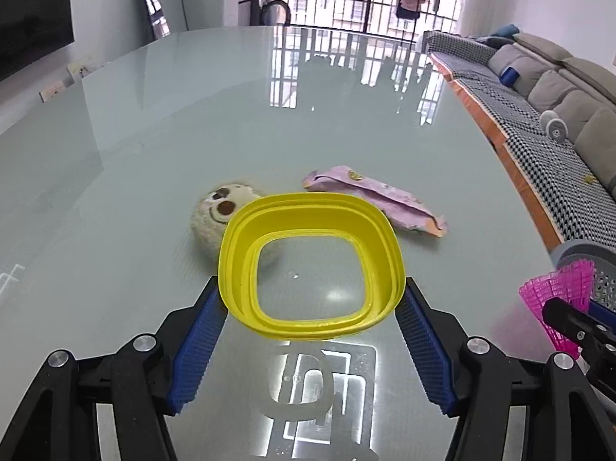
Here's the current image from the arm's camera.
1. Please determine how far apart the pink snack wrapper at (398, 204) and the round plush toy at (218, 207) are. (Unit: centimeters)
approx 15 cm
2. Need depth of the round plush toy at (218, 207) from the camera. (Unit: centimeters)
Approximately 22 cm.
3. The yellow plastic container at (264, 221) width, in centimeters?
The yellow plastic container at (264, 221): about 7 cm.
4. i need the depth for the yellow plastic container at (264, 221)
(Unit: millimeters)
Somewhere near 136 mm.
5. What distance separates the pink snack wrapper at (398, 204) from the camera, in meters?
About 0.26 m from the camera.
